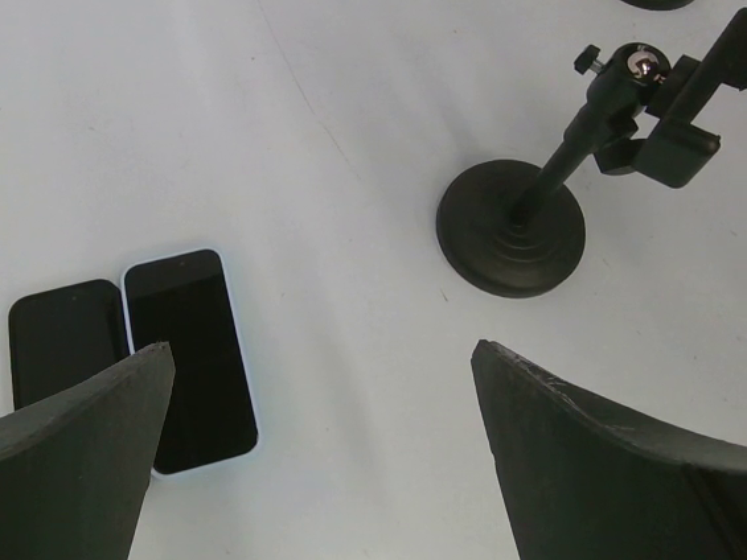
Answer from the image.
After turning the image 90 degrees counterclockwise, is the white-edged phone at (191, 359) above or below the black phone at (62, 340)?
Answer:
above
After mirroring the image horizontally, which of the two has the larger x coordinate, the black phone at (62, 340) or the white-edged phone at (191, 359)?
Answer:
the black phone
